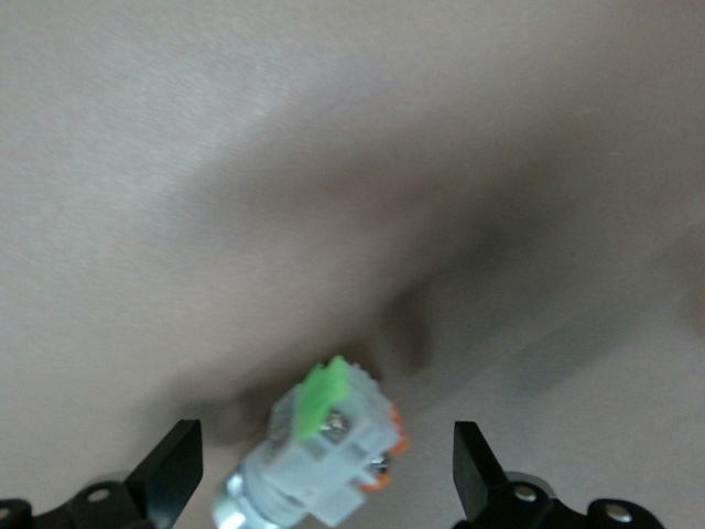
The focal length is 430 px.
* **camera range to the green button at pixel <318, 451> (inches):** 4.9
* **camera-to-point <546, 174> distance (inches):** 5.8
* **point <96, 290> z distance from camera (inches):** 5.6
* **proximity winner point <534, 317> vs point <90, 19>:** point <90, 19>
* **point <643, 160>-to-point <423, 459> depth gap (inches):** 0.9
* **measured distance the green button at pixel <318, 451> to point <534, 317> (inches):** 3.7
